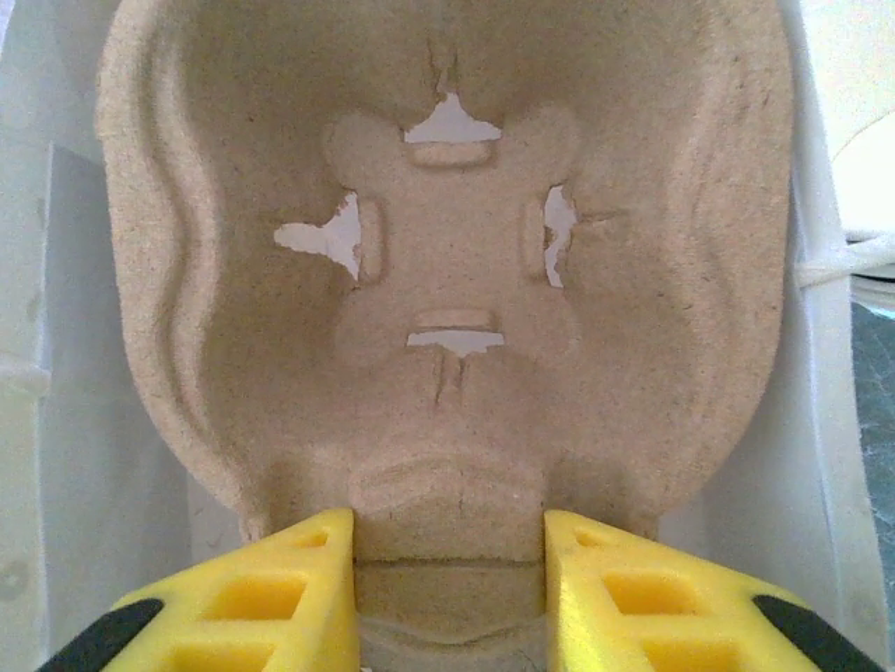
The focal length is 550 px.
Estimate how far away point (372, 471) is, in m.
0.088
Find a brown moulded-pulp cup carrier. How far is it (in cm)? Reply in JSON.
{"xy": [448, 280], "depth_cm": 12.1}
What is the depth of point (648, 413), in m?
0.092
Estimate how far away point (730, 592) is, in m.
0.064
